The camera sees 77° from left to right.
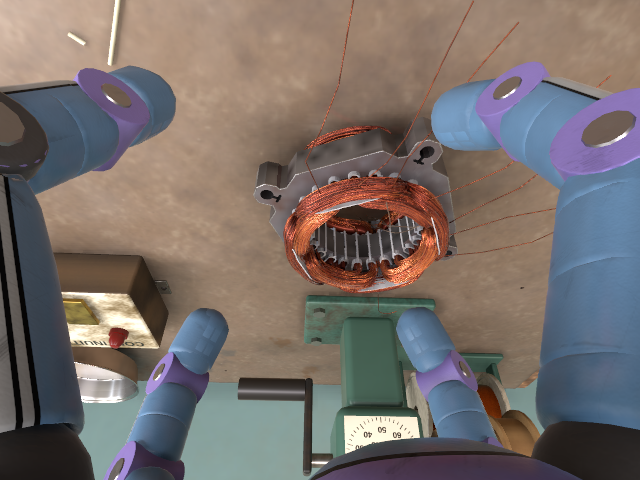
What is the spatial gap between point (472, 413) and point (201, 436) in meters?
0.570

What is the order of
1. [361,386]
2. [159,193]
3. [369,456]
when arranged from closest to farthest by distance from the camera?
[369,456] → [159,193] → [361,386]

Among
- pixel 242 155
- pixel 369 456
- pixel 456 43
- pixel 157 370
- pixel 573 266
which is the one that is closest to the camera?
pixel 369 456

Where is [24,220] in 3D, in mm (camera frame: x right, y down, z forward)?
(-48, -3, 65)

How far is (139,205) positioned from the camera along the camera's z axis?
0.331 meters

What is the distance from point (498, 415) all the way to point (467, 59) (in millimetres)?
420

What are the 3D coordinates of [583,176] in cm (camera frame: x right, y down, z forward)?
(4.9, -1.2, 7.5)

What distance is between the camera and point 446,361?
0.590 feet

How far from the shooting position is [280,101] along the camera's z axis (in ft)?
0.846

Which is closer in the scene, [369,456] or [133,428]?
[369,456]

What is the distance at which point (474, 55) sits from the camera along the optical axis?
0.235 meters

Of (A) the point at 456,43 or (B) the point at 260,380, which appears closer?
(A) the point at 456,43

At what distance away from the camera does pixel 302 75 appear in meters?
0.244

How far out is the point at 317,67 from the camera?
24.1 centimetres

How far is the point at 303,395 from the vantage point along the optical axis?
16.03 inches

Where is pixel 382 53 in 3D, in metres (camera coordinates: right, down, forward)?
(0.036, -0.108, 0.234)

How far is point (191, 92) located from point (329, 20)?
95 millimetres

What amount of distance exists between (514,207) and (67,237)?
387 mm

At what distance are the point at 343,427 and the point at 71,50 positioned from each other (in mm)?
343

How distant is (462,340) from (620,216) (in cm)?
49.4

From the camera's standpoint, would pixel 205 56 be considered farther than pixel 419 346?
Yes

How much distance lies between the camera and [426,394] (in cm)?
18.1

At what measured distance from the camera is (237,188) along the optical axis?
31.6cm
